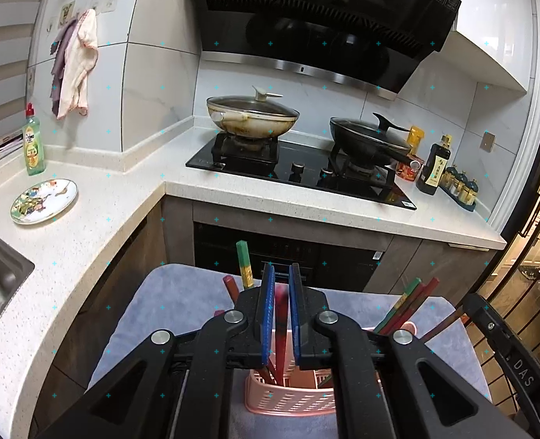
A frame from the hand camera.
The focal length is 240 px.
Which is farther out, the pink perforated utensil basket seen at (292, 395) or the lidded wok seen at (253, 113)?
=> lidded wok
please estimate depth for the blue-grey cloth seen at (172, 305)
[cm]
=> 36.7
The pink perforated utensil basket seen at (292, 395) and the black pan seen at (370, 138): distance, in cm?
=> 71.0
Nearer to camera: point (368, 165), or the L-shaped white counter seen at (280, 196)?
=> L-shaped white counter seen at (280, 196)
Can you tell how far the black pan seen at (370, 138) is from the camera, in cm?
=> 67.4
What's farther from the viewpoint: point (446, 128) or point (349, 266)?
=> point (446, 128)
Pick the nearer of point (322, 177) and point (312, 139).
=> point (322, 177)
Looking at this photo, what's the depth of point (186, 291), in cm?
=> 39.9
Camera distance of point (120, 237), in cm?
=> 39.9
